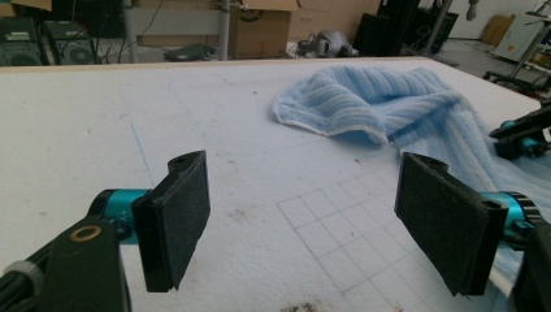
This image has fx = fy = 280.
* **the surface at (217, 137) ↔ the surface at (538, 26) distance:** 4.307 metres.
* **the surface at (390, 100) to the surface at (217, 137) depth separation:** 0.082 metres.
* **the surface at (199, 94) → the surface at (390, 100) length:** 0.225 metres.
